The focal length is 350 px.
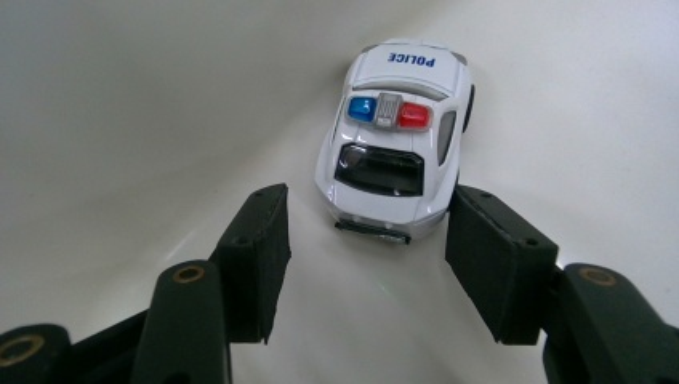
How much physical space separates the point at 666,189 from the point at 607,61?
0.152ft

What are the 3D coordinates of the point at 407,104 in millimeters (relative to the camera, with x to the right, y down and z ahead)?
(18, -22, 89)

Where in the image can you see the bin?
[120,96]

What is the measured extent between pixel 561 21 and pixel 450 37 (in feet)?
0.126

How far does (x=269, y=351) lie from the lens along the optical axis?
0.119 m

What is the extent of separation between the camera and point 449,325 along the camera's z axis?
0.112 m

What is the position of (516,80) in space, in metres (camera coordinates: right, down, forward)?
(0.062, -0.039, 0.122)

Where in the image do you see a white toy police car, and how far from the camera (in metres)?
[393, 135], 0.091 metres

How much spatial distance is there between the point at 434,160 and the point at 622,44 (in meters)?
0.089

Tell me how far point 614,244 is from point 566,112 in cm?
4.5

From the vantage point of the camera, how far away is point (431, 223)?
91 millimetres

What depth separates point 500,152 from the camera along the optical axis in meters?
0.118

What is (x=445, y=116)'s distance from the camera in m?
0.090

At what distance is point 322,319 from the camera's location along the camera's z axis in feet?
0.387

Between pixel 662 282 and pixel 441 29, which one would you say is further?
pixel 441 29

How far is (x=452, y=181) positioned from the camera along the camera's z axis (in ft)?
0.295

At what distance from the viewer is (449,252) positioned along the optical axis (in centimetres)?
9.9
